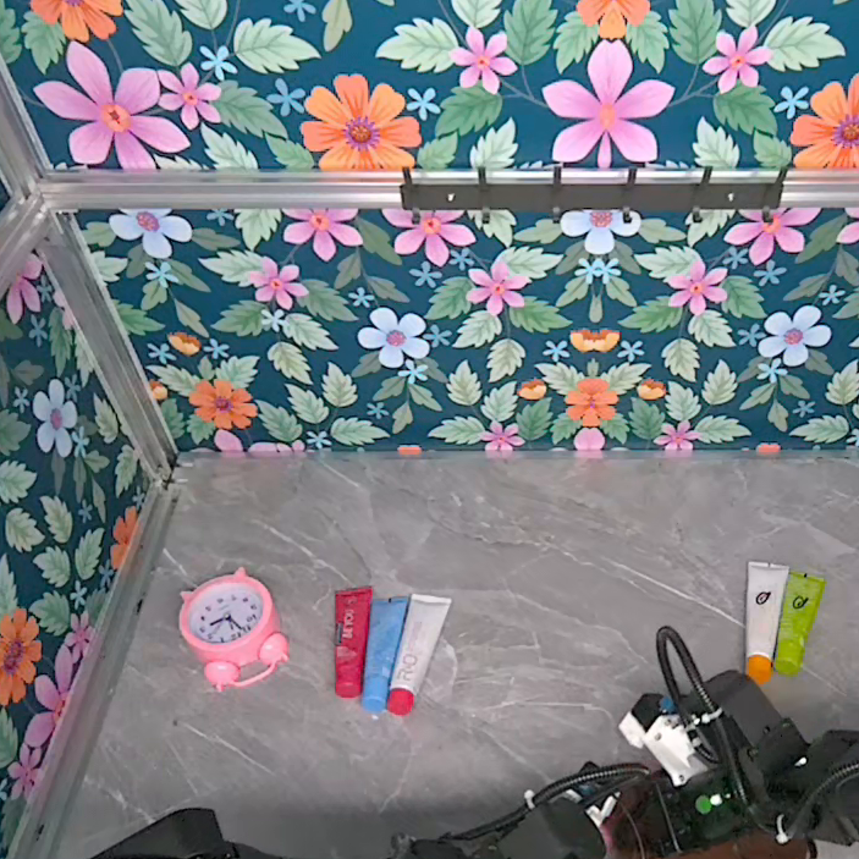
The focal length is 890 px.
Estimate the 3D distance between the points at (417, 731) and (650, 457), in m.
0.514
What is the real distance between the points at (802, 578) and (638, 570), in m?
0.198
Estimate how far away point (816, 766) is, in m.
0.678
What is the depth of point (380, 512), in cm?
116.2
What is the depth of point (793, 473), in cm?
121.6
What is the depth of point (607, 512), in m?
1.160
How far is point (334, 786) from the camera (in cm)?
93.0
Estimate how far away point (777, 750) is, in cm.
73.2
